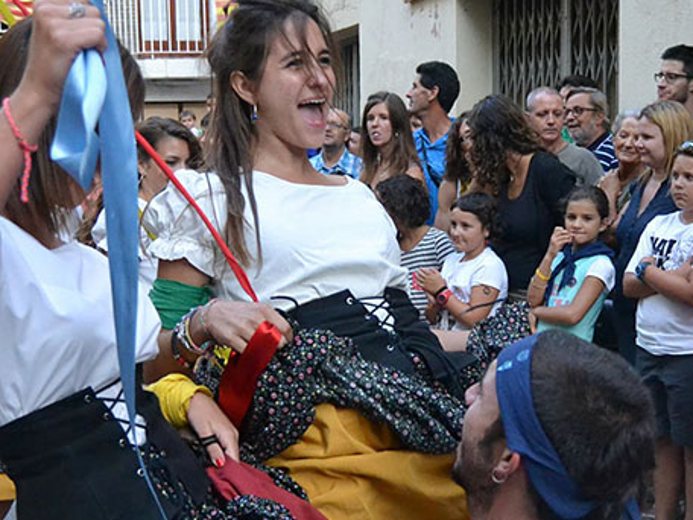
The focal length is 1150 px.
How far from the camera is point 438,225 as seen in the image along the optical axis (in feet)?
21.4

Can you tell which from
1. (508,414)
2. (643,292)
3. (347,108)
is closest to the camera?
(508,414)

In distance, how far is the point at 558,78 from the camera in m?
9.22

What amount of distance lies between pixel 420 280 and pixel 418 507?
3.05 meters

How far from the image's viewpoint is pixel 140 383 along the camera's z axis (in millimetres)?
1875

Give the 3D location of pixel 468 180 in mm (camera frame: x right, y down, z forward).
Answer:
(660, -428, 6341)

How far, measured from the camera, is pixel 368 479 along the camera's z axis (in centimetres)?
199

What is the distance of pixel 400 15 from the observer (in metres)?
11.7

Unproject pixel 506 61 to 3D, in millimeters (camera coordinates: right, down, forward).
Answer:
(1353, -1673, 10006)

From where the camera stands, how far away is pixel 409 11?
37.4ft

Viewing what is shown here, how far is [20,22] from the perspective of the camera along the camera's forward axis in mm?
1743

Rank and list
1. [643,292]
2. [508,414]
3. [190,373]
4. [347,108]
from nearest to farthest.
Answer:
[508,414] < [190,373] < [643,292] < [347,108]

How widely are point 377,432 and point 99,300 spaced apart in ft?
1.93

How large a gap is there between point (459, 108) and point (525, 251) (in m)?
4.97

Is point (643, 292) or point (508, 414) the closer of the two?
point (508, 414)

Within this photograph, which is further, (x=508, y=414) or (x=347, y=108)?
(x=347, y=108)

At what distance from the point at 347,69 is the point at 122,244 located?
503 inches

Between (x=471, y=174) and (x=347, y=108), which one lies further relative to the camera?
(x=347, y=108)

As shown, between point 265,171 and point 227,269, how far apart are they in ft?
0.72

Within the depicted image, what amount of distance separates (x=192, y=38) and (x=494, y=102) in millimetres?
17354

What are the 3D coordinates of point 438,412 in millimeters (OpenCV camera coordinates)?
(165, 275, 2069)

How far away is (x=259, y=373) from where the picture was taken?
1943 mm

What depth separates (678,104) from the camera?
5.61 metres
